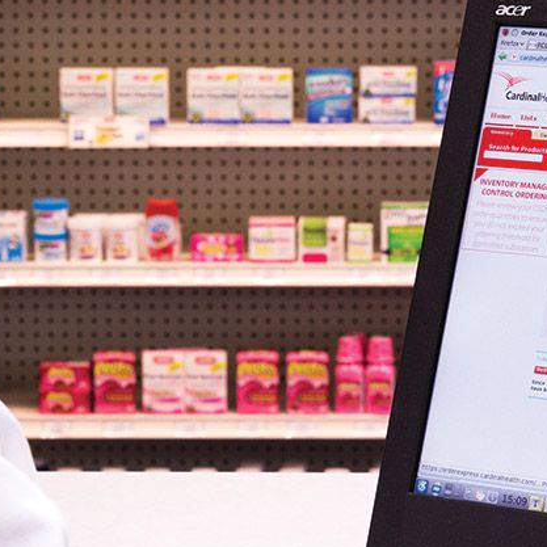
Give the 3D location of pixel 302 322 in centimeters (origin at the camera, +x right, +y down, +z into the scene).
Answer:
(8, 13, 435)

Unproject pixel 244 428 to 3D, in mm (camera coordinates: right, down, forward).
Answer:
(-71, 379, 3950)

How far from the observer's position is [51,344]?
4.39 m

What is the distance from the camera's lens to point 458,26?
14.1 feet

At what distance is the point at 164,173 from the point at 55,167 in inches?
11.5

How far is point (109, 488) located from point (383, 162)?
2.70m

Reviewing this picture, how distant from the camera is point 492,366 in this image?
114cm

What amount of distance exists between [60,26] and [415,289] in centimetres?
321

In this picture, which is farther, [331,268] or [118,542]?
[331,268]

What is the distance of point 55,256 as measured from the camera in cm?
392

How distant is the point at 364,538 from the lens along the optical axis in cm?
148

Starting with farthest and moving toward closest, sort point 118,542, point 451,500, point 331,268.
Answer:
point 331,268 > point 118,542 > point 451,500

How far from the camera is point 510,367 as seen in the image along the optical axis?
1.14 meters

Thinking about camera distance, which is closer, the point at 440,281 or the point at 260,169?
the point at 440,281

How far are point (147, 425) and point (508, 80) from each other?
2.89 metres

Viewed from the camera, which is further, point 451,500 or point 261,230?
point 261,230

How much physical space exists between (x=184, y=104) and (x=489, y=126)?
317cm

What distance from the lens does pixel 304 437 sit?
13.2 ft

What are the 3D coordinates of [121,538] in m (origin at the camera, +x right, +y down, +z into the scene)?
(-0.14, 0.24, 1.46)

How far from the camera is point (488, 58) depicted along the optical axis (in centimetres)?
117

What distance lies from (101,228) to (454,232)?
111 inches

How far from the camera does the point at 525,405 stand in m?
1.13

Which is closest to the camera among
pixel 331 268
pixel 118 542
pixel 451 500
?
pixel 451 500
